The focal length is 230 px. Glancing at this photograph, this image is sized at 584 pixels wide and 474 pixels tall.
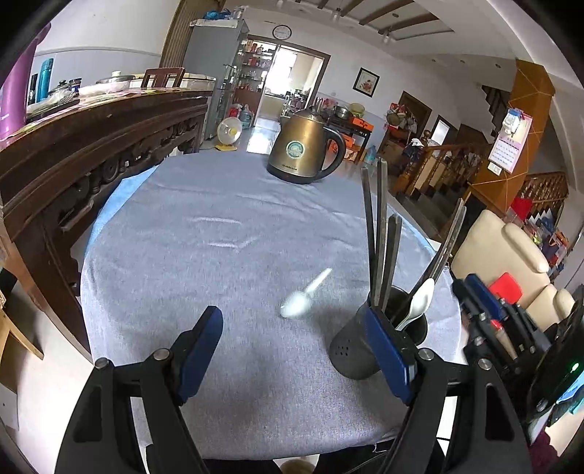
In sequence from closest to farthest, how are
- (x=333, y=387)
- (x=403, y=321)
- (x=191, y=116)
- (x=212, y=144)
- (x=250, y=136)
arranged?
(x=403, y=321) < (x=333, y=387) < (x=191, y=116) < (x=212, y=144) < (x=250, y=136)

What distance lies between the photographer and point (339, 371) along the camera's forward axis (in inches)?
9.45

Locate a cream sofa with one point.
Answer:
(511, 256)

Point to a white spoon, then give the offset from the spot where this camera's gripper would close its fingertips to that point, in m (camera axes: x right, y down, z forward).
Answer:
(420, 302), offset (0.124, 0.016, 0.057)

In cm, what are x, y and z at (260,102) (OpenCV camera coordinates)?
(-64.7, -296.7, 376.5)

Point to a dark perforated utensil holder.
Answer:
(356, 345)

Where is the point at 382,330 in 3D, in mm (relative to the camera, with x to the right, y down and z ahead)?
(39, 35, 88)

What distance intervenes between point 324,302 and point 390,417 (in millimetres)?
194

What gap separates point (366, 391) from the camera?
229 millimetres

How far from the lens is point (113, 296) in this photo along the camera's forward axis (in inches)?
8.32

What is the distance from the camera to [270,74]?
346.5 centimetres

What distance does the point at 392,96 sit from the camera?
377.7 centimetres

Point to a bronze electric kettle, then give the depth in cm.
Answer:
(309,146), 57.3 cm

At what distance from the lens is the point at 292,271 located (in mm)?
356

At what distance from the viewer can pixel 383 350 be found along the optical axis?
85 mm

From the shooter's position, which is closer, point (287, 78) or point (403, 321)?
point (403, 321)

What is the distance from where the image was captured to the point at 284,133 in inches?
22.88

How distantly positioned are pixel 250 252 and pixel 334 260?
0.513ft

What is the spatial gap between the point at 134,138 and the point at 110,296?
1.192 feet

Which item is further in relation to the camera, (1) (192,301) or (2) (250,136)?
(2) (250,136)

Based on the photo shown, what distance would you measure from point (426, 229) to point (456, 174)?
59.69 inches

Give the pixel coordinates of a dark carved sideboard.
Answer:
(90, 146)
